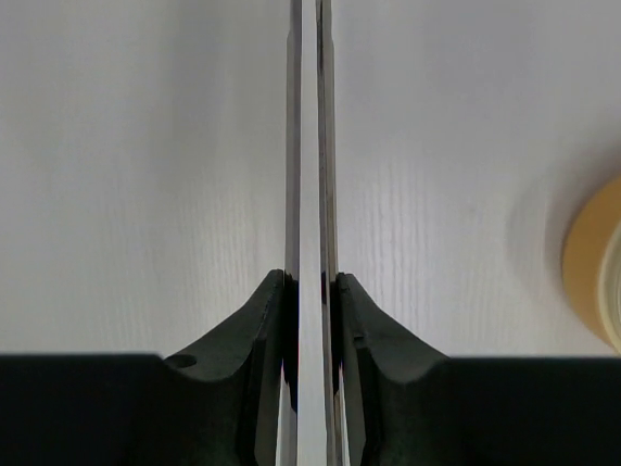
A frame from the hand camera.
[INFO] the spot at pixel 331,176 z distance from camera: 9 inches
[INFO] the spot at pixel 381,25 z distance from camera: 9 inches
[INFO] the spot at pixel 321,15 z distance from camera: 8 inches
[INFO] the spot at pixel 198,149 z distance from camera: 9 inches
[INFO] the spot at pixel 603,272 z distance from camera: 8 inches
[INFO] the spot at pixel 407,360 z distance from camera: 3 inches
